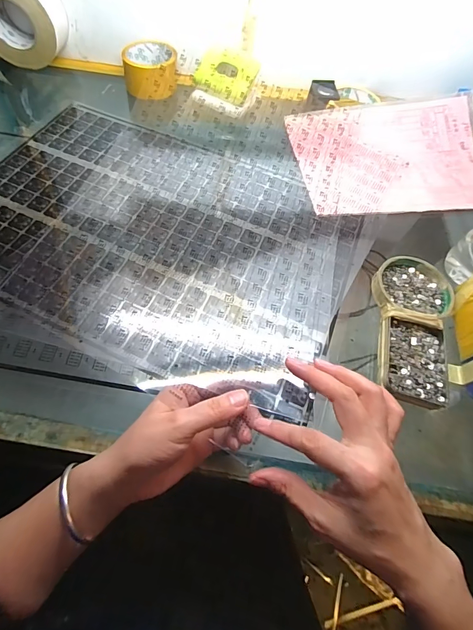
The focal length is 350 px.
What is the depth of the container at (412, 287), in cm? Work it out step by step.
Edges: (371, 288), (452, 289)
Actual span ≈ 9.4 cm
Span in the image = sqrt((452 - 371)^2 + (289 - 288)^2) = 81 px
Depth = focal length * actual span / span in the image = 350 * 9.4 / 81 = 40.6 cm
